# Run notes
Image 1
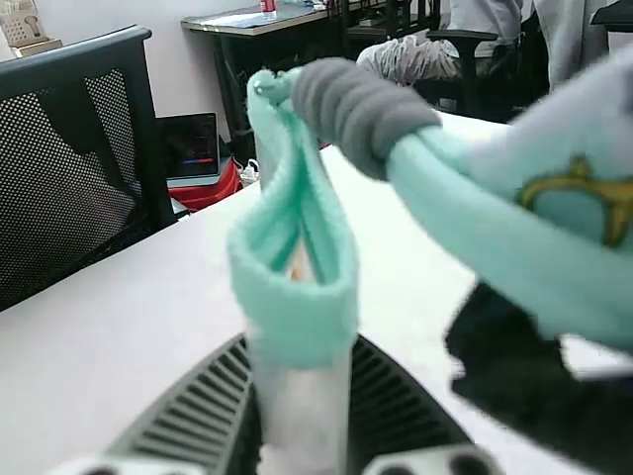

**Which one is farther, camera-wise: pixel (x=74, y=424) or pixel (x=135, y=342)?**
pixel (x=135, y=342)

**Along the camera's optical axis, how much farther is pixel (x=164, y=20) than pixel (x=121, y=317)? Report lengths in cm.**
189.3 centimeters

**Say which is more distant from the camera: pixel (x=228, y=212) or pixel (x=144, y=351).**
pixel (x=228, y=212)

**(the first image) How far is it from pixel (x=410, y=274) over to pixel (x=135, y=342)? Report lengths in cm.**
22.3 centimeters

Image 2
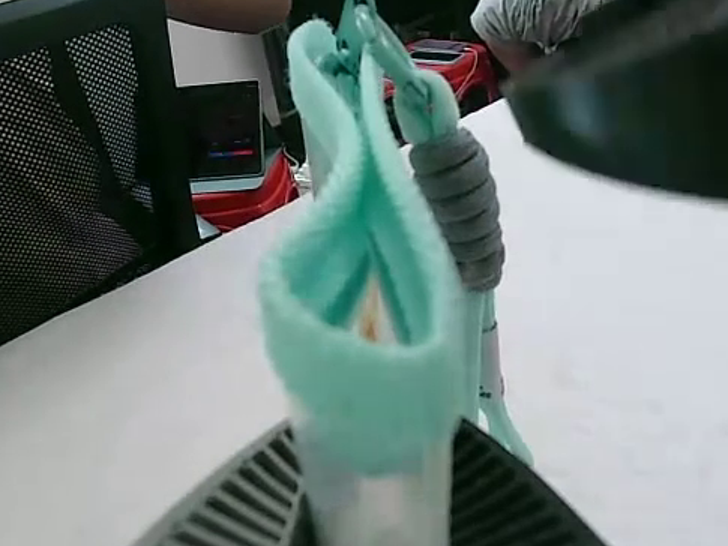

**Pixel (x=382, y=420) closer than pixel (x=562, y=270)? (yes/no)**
yes

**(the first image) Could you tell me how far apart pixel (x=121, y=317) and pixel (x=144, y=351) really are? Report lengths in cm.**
5.0 centimeters

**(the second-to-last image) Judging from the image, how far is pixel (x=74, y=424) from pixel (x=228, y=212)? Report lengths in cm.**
24.0 centimeters

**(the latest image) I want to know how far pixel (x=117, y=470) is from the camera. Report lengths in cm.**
32.9 centimeters

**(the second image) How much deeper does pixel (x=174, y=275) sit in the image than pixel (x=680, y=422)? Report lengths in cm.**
14.8 centimeters

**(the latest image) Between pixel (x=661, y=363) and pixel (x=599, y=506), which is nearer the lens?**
pixel (x=599, y=506)

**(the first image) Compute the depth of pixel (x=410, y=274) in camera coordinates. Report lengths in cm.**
36.7 centimeters

